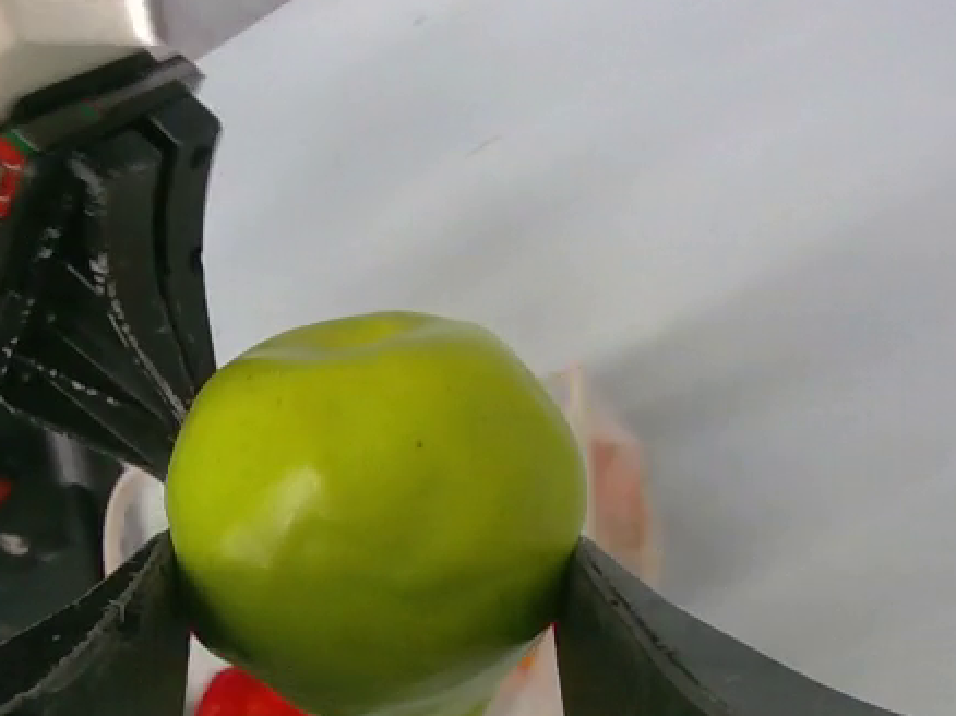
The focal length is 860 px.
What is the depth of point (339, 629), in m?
0.125
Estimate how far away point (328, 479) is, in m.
0.119
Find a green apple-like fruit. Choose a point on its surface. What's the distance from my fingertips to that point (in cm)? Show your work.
Where the fingertips would meet: pixel (380, 549), depth ~ 14.9 cm
Green apple-like fruit: pixel (374, 490), depth ~ 11.9 cm
Ahead = object depth - fingertip depth = 11.9 - 14.9 = -3.0 cm
Right of the fingertips ~ -0.1 cm
Down from the fingertips ~ -1.2 cm
Straight-line distance = sqrt(ahead**2 + right**2 + down**2) = sqrt((-3.0)**2 + (-0.1)**2 + (-1.2)**2) = 3.2 cm
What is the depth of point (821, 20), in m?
0.518
